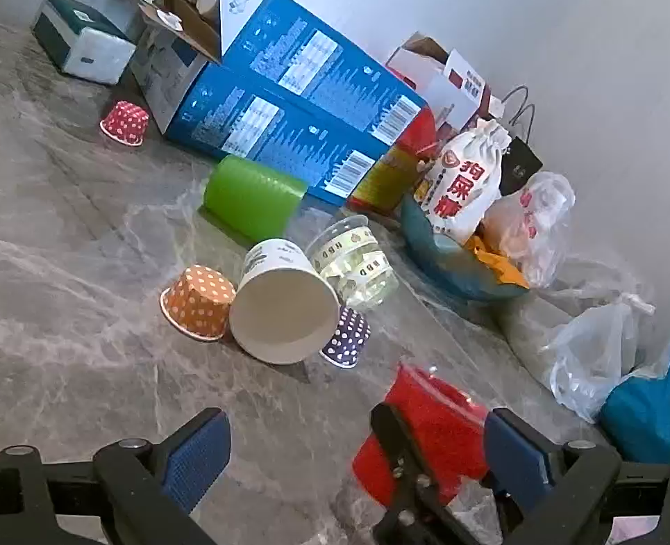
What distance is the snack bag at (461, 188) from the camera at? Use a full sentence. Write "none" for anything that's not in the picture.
Along the camera's viewing axis, the snack bag at (461, 188) is 69.6 cm out.
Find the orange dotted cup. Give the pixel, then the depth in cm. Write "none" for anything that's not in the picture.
(198, 302), 30.8 cm
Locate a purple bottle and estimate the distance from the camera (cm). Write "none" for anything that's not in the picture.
none
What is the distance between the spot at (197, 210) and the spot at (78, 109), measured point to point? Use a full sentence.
As the crow flies, the spot at (197, 210) to the spot at (78, 109) is 17.8 cm.
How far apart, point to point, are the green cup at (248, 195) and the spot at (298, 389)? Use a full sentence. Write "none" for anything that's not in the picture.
The straight-line distance between the green cup at (248, 195) and the spot at (298, 389) is 18.7 cm.
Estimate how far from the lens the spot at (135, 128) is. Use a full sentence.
From where the picture was taken, the spot at (135, 128) is about 47.3 cm away.
